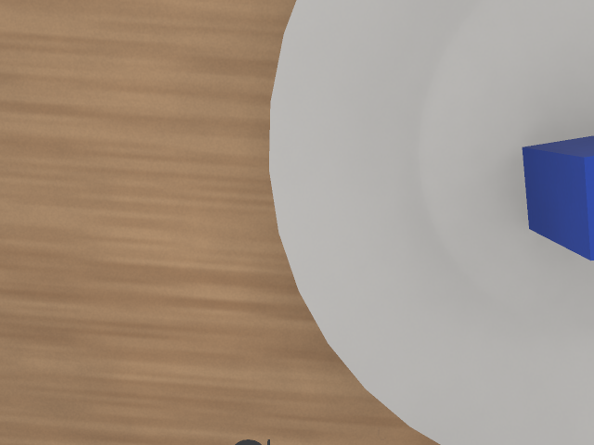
Q: What's the depth of the plate @ (450, 214) in this frame, in inches? Roughly is fine. Digits only.
A: 7
Q: Work out how far the plate @ (450, 214) is from the point at (513, 442). (in inches) Roughly is fine. Digits only.
A: 3
Q: Say the depth of the point at (329, 350). (in inches) Roughly is fine. Digits only.
A: 7
